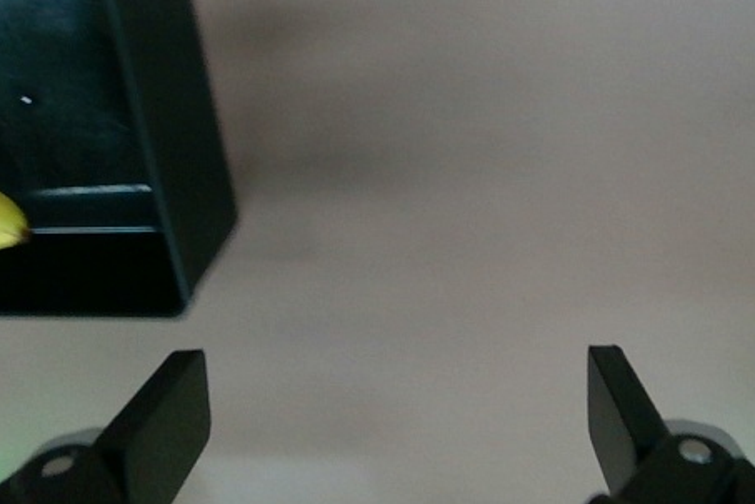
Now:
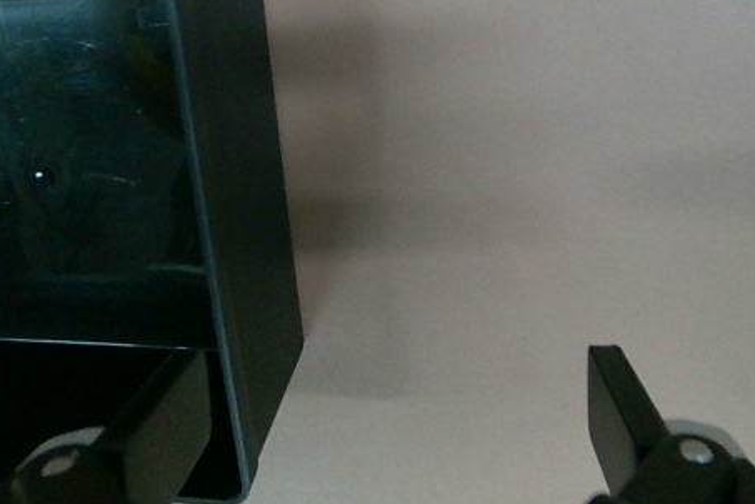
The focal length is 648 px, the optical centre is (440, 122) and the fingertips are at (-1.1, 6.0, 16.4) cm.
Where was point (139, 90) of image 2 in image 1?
[96, 30]
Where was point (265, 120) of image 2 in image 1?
[191, 54]
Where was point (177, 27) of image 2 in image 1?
out of view
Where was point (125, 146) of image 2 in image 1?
[91, 74]
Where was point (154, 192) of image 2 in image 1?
[114, 109]
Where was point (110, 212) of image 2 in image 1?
[84, 126]
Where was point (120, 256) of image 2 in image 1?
[90, 159]
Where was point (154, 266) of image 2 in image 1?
[119, 170]
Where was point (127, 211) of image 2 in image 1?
[96, 124]
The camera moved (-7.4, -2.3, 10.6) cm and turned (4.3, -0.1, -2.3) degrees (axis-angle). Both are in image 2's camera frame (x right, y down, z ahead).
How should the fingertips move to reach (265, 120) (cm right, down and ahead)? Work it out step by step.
Same point in image 1: (191, 54)
Lens distortion: small
Without the rotation = (191, 54) rotated by (-4.3, 0.1, 2.3) degrees = (196, 93)
Disparity in x = 196 - 265 = -69 px
Pixels from centre = 196 - 440 = -244 px
Depth = (focal length · move right - pixels from centre · move ahead) / disparity = (648 · (-7.4) - (-244) · 10.6) / (-69) = (-4795.2 - (-2586.4)) / (-69) = -2208.8 / (-69) = 32.0 cm
Right of the camera = (x - centre x) · depth / focal length = (265 - 440) · 32.0 / 648 = -8.6 cm
Down from the camera = (y - centre y) · depth / focal length = (120 - 122) · 32.0 / 648 = -0.1 cm
From the fingertips = (right, down, depth) - fingertips = (-8.6, -0.1, 32.0) - (-1.1, 6.0, 16.4) = (-7.5, -6.1, 15.6) cm
If I closed now, would that point be between the fingertips? no
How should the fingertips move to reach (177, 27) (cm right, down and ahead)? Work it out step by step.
Same point in image 1: out of view, so can't triangulate
Depth by eye ≈ 21.5 cm
Right of the camera = (x - centre x) · depth / focal length = (177 - 440) · 21.5 / 648 = -8.7 cm
Down from the camera = (y - centre y) · depth / focal length = (27 - 122) · 21.5 / 648 = -3.2 cm
From the fingertips = (right, down, depth) - fingertips = (-8.7, -3.2, 21.5) - (-1.1, 6.0, 16.4) = (-7.6, -9.2, 5.1) cm
If I closed now, would that point be between the fingertips? no
